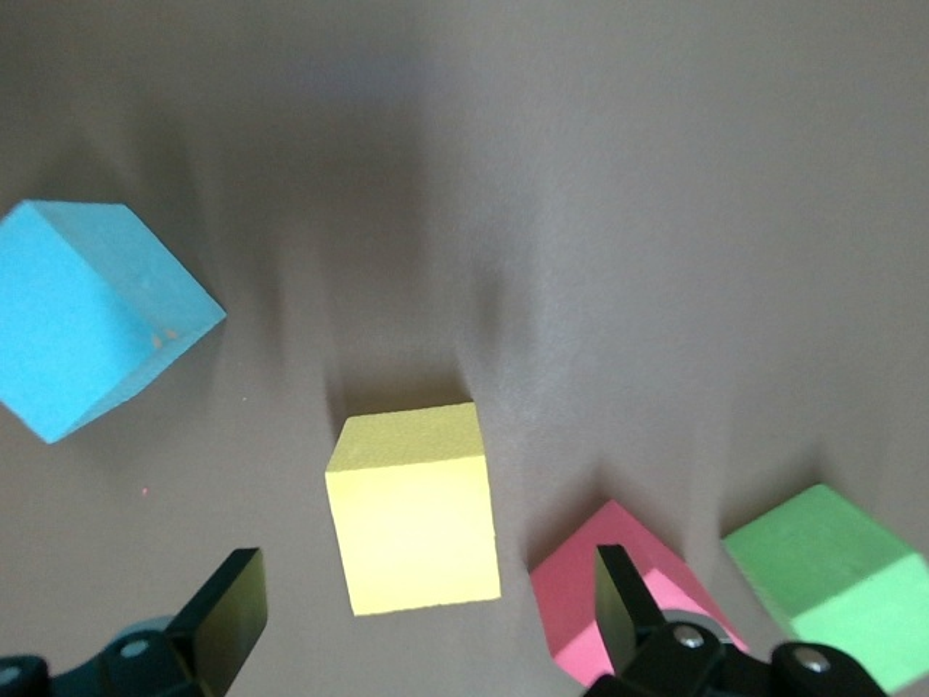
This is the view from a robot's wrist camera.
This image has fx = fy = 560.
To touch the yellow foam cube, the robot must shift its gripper 1.0cm to the left, 0.5cm up and 4.3cm forward.
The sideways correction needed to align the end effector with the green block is 16.9cm to the right.
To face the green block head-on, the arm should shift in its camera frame down.
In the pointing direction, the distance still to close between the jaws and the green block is 6.8cm.
